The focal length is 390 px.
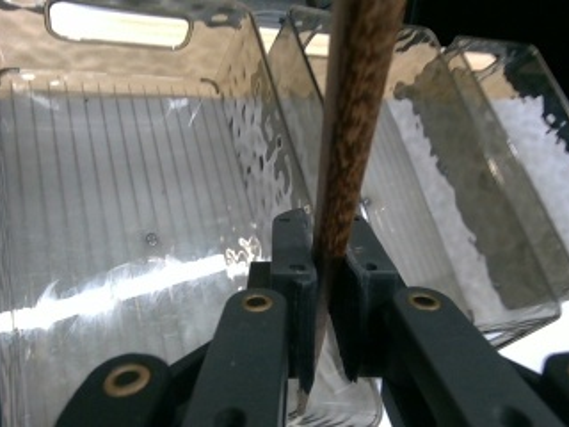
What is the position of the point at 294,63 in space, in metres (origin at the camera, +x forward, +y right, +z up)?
(0.270, 0.007, 0.105)

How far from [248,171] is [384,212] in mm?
134

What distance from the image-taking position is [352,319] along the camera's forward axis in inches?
3.14

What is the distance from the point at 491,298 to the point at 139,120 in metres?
0.315

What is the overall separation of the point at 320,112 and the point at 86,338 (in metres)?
0.193

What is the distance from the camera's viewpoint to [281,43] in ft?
0.921

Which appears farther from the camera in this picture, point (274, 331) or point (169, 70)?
point (169, 70)

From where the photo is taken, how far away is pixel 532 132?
1.508ft

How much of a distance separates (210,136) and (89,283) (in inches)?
5.29

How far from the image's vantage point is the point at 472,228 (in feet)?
1.103

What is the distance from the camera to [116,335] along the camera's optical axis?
8.51 inches

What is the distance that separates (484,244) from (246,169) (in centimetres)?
21.1

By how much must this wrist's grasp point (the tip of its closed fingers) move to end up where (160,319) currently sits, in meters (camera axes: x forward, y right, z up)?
(0.116, -0.083, -0.056)

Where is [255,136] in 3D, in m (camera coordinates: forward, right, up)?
(0.269, -0.020, 0.054)

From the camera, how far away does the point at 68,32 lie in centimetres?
23.8

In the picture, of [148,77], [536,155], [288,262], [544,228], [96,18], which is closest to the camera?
[288,262]

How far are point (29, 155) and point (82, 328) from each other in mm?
109

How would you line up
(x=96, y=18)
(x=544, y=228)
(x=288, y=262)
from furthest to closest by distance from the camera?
(x=544, y=228) → (x=96, y=18) → (x=288, y=262)

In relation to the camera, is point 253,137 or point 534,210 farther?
point 534,210

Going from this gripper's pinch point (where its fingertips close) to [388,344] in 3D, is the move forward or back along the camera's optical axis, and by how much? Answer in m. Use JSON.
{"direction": "back", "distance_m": 0.039}

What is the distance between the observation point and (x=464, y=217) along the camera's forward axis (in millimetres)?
341

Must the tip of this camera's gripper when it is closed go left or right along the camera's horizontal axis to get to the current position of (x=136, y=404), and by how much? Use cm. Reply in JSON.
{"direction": "left", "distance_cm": 2.9}

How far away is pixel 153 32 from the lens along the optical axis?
0.839ft

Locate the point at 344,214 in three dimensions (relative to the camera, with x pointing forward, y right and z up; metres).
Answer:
(0.075, 0.012, 0.000)

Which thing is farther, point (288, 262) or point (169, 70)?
point (169, 70)

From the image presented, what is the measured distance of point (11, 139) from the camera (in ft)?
0.753

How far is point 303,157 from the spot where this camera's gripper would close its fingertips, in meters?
0.170
